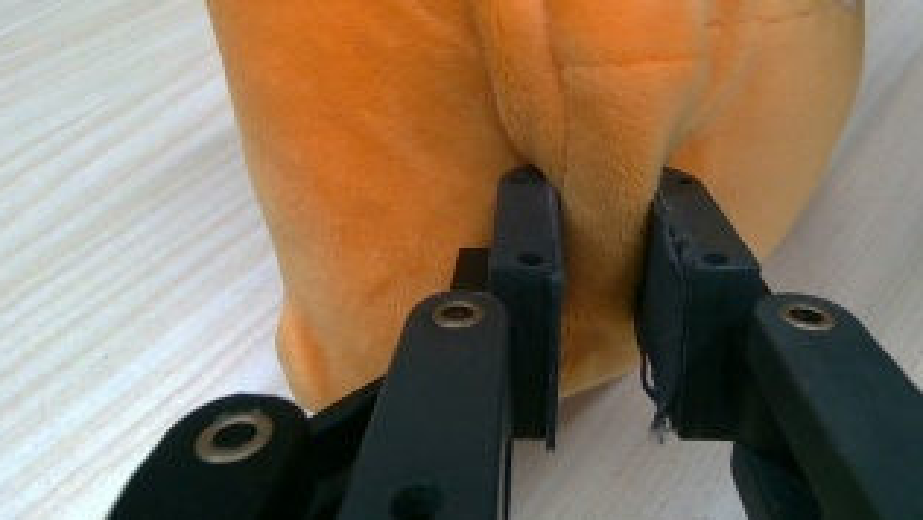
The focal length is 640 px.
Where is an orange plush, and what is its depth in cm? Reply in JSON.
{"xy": [559, 4], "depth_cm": 8.5}
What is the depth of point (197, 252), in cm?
16.8
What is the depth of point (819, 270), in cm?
16.9
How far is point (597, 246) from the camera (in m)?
0.09
